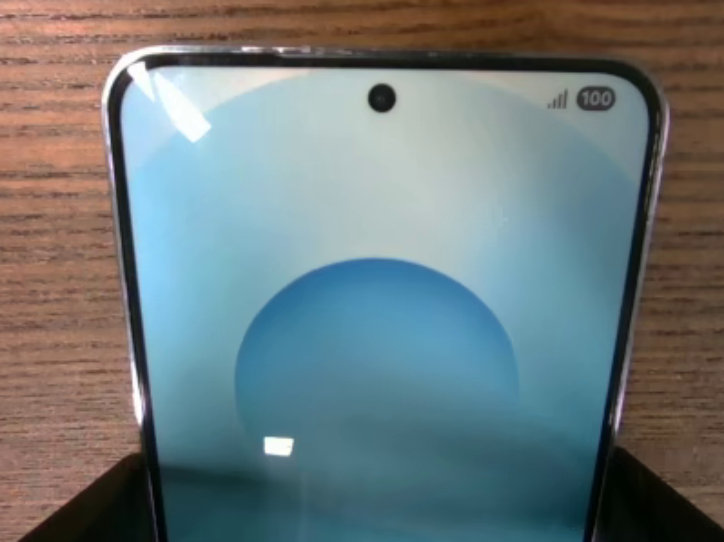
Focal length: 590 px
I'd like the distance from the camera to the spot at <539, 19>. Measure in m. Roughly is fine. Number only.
0.08

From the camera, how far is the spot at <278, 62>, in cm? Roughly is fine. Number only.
8

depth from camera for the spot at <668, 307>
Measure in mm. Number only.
88

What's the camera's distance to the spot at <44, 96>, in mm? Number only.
82

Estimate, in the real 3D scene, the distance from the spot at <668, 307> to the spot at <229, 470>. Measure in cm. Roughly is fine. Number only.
7

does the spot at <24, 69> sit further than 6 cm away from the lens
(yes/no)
yes

